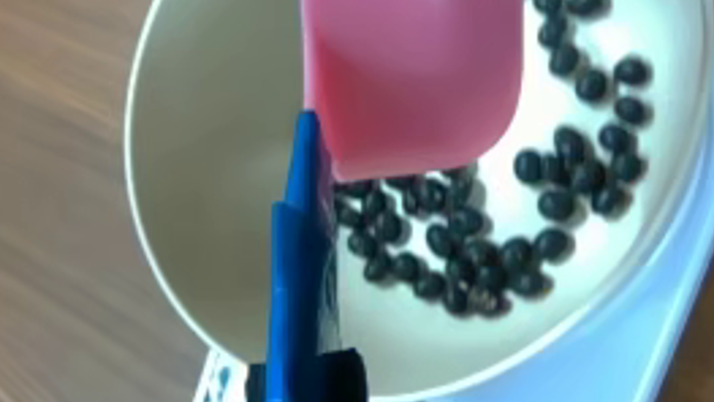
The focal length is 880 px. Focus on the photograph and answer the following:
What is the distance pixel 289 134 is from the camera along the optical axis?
30.4 cm

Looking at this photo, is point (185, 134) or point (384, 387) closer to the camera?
point (384, 387)

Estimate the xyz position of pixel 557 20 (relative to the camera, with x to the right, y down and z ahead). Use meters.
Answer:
(0.060, -0.054, 0.264)

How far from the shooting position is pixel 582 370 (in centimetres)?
26.1

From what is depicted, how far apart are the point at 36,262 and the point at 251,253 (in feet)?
0.652

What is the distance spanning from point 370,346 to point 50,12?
304mm

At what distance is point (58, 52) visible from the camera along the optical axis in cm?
45.2

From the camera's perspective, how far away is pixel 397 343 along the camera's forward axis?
0.256 metres

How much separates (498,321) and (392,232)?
0.045 meters

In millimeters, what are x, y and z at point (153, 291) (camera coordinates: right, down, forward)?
(-90, 40, 387)

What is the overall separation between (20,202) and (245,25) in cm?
21.8

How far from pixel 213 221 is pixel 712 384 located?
0.157 meters

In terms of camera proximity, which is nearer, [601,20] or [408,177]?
[601,20]

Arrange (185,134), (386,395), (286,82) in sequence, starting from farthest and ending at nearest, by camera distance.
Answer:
(286,82)
(185,134)
(386,395)

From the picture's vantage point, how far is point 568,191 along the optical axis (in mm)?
256

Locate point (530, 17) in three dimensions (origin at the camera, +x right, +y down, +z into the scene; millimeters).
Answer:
(53, -56, 269)

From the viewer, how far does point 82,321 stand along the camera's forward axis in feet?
1.336

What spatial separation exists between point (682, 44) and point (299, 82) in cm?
13.2

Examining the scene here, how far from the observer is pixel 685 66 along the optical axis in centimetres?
22.8

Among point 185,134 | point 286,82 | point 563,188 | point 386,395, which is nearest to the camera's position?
point 386,395

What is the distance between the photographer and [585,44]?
0.855 feet

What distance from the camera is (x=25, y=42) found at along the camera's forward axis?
0.469 metres
